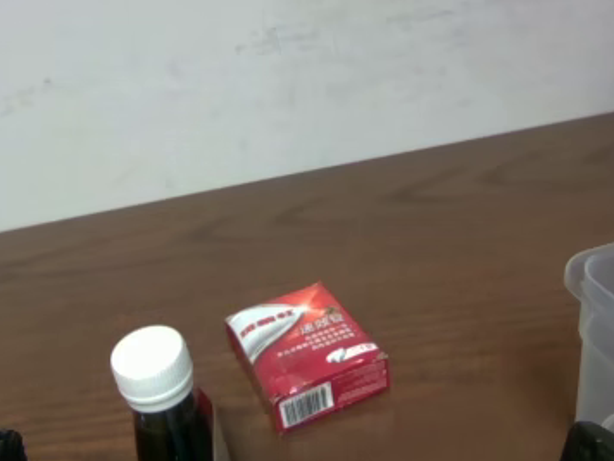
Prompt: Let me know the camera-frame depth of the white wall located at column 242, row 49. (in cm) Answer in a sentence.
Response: It's 55.4 centimetres away.

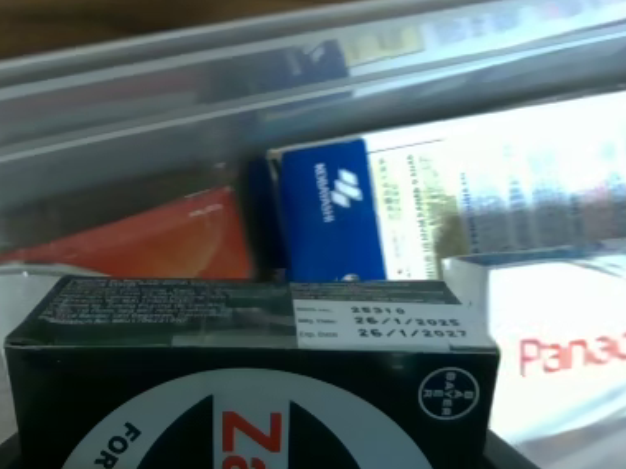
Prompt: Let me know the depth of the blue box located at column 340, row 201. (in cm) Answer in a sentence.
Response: It's 16.4 centimetres away.

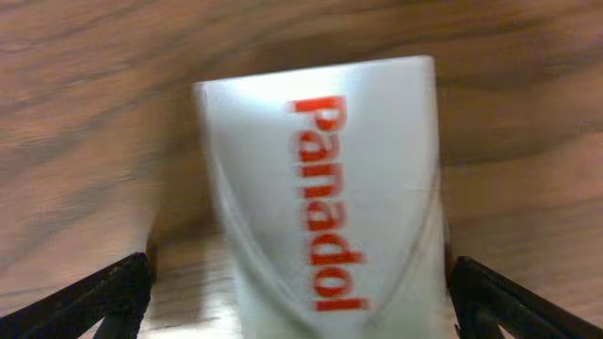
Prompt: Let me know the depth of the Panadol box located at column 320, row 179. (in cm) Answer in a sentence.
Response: It's 8.0 centimetres away.

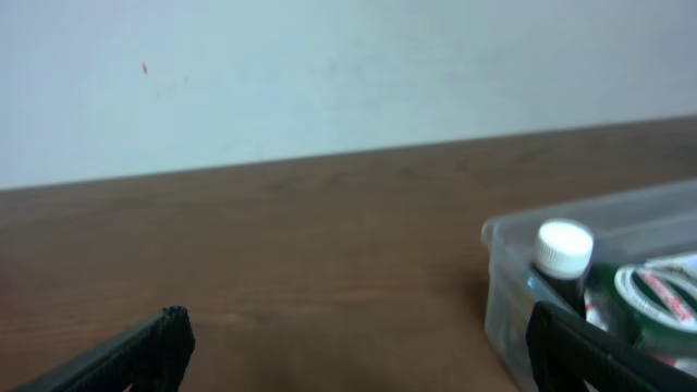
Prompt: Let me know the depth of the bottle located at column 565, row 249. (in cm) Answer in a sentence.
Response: It's 20.4 centimetres away.

